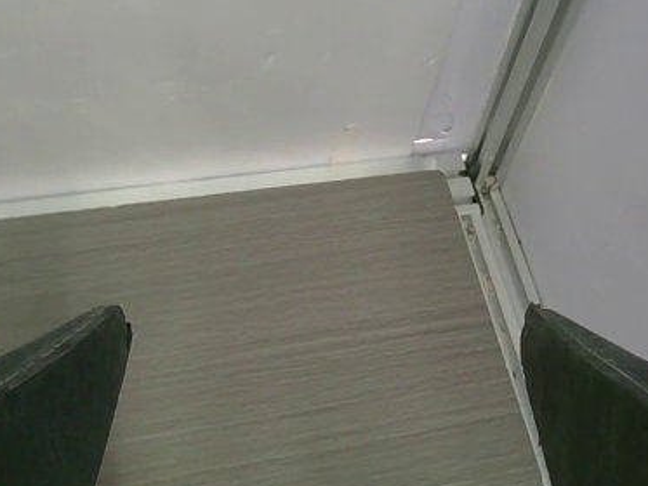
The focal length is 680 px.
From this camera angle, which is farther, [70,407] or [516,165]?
[516,165]

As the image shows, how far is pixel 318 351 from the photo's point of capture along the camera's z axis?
0.51m

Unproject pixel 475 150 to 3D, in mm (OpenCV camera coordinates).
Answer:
(140, -86, 627)

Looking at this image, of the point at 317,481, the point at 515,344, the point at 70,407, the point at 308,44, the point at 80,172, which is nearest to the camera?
the point at 70,407

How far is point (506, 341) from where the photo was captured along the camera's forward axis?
20.83 inches

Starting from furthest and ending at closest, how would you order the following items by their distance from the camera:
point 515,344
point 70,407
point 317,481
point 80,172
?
point 80,172
point 515,344
point 317,481
point 70,407

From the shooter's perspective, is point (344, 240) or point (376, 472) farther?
point (344, 240)

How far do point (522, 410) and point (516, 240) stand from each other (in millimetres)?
172

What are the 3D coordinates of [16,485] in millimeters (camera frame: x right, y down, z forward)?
(-45, 35, 99)

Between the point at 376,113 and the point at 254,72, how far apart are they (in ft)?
0.38

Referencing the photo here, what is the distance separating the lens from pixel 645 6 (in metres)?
0.40

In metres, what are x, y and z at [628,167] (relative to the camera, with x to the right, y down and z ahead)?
(0.197, -0.049, 0.438)

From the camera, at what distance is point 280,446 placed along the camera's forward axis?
18.62 inches

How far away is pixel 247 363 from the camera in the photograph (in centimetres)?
50.3

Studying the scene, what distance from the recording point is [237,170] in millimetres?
601

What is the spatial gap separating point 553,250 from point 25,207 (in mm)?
436

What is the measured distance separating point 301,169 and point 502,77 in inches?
7.31

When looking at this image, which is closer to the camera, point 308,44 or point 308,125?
point 308,44

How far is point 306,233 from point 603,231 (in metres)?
0.23

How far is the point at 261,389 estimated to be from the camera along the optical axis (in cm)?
49.3

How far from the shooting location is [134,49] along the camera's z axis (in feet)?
1.55

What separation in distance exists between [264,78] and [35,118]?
0.17 metres

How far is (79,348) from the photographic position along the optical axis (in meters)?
0.12
